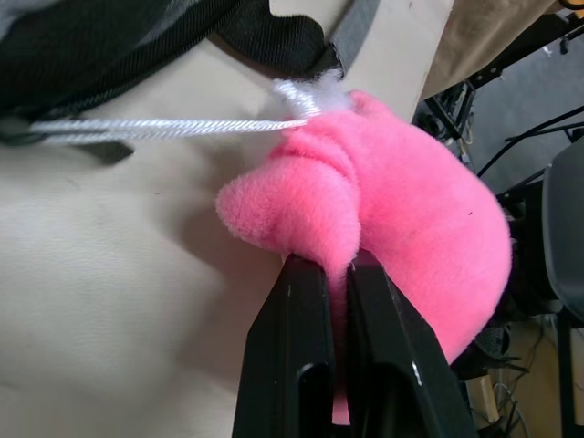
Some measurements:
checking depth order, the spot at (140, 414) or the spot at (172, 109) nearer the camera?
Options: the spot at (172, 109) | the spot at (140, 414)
the spot at (140, 414)
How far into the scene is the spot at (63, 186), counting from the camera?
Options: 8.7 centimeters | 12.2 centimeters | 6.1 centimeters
8.7 centimeters
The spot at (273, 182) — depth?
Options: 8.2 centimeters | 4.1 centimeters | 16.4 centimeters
8.2 centimeters
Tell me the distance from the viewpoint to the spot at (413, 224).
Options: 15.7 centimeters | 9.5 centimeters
9.5 centimeters
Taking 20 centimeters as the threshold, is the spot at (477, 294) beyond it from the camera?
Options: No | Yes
No
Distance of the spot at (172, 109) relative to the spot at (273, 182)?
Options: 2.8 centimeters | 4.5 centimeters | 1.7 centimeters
4.5 centimeters
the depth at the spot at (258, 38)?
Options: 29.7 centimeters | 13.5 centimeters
13.5 centimeters
